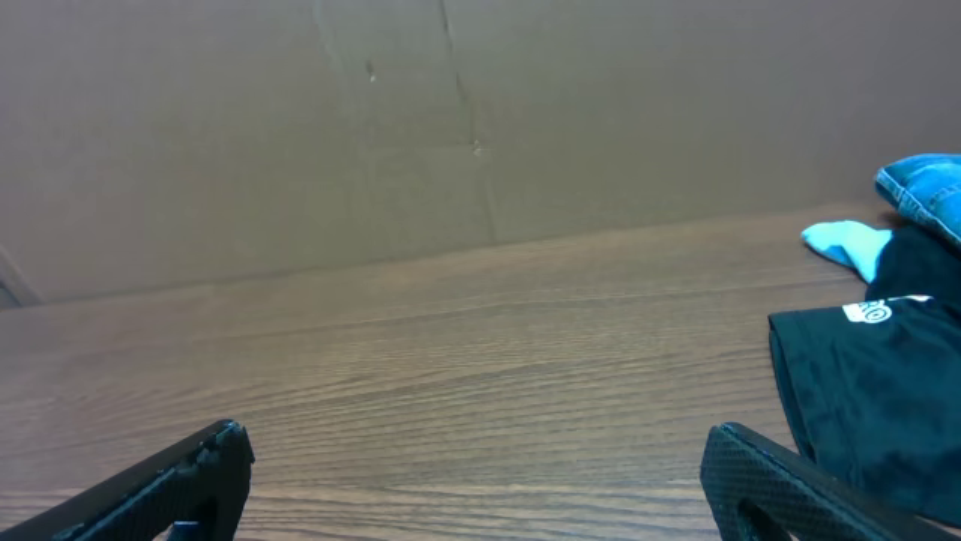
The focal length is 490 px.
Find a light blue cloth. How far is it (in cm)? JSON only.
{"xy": [846, 241], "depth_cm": 44.1}
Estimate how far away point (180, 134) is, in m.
0.64
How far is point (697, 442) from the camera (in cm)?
30.3
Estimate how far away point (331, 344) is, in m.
0.51
